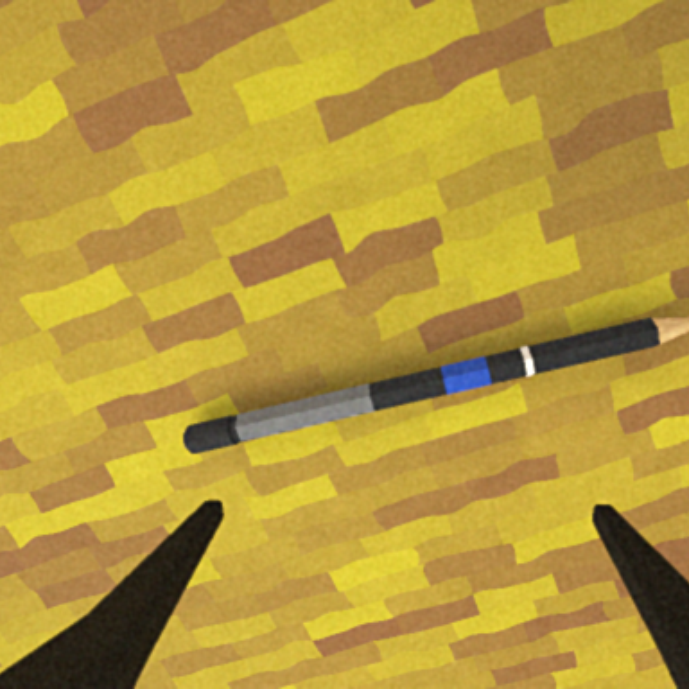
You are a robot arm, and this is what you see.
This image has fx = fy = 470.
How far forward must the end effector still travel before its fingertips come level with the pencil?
Around 2.1 centimetres to go.

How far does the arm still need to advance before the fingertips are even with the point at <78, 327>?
3.0 centimetres.

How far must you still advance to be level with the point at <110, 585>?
2.7 centimetres in the pointing direction.

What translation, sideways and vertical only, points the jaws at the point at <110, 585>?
Move 10.1 centimetres left and 5.4 centimetres down.

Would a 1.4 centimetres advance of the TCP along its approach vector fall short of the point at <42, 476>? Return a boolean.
True

